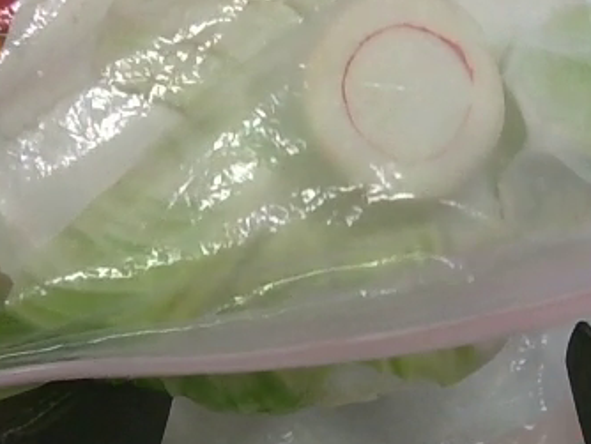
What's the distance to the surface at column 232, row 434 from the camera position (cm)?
19.0 centimeters.

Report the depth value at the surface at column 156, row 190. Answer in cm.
12.8 centimeters.

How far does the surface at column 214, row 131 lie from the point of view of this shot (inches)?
5.2 inches.

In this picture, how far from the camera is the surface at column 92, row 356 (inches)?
4.6 inches.

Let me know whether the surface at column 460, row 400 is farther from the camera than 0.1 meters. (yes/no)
Yes.

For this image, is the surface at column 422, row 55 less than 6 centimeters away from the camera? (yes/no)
No.

